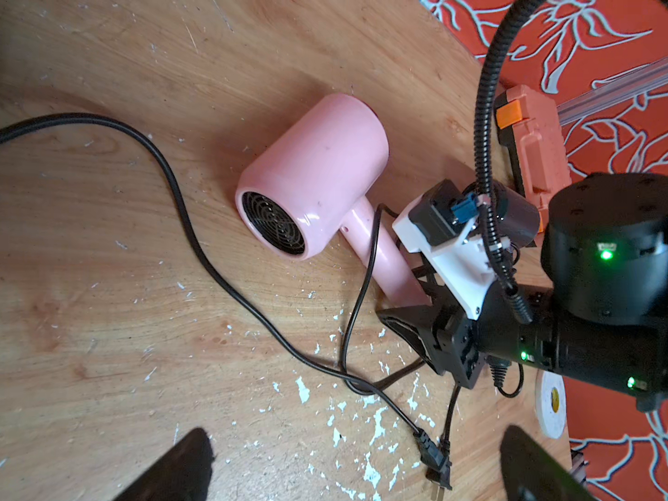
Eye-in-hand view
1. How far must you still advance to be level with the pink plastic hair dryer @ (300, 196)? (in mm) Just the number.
133
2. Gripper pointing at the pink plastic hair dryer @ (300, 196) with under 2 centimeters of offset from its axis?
nope
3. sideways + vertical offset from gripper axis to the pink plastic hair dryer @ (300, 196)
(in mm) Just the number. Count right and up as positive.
(-34, 36)
